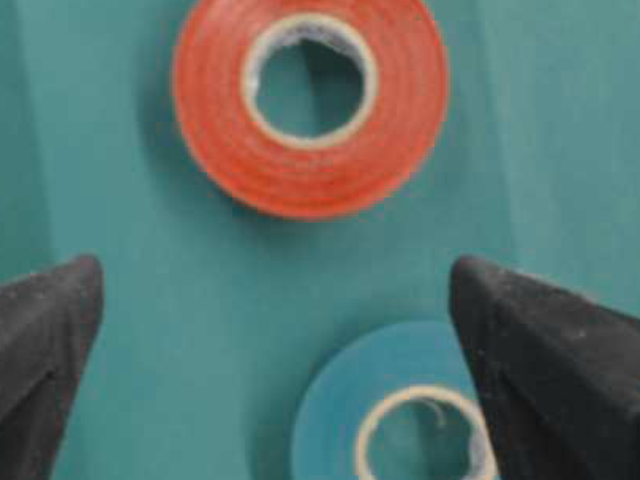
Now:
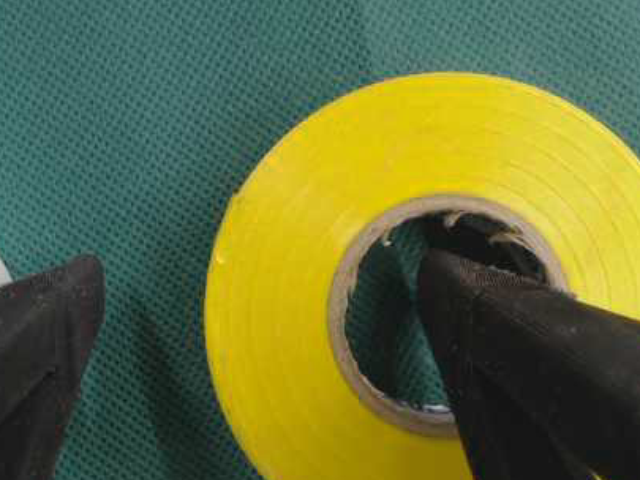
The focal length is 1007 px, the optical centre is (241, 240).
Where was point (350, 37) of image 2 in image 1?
out of view
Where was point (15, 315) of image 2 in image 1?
on the gripper
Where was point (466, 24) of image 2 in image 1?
out of view
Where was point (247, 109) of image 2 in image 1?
out of view
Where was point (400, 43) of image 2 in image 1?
out of view
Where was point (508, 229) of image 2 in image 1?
out of view
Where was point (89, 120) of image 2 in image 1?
out of view
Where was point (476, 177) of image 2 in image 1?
out of view
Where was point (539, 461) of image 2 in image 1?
on the gripper
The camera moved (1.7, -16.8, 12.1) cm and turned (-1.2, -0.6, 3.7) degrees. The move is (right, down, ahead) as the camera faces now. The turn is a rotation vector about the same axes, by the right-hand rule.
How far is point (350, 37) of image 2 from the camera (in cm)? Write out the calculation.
In image 1: out of view, so can't triangulate
Depth ≈ 16.6 cm
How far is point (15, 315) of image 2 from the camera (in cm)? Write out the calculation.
In image 1: it moves with the camera, so can't triangulate
Depth ≈ 12.9 cm
